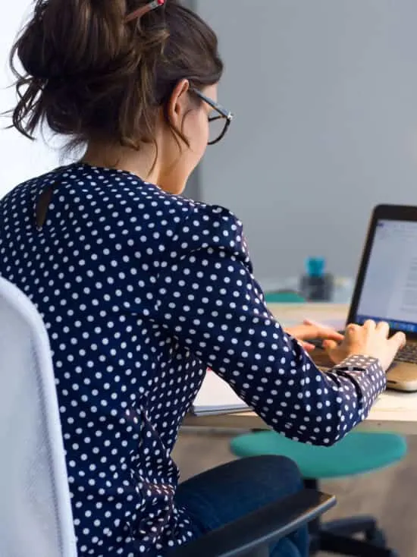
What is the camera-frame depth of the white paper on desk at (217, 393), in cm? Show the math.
Edges: (192, 409), (249, 408)
Actual size parallel to the image plane ≈ 8.4 cm
Apparent size = √((249 − 192)² + (409 − 408)²) = 57 px
Focal length ≈ 1260 px
Depth = focal length × actual size / apparent size = 1260 × 8.4 / 57 = 185.7 cm
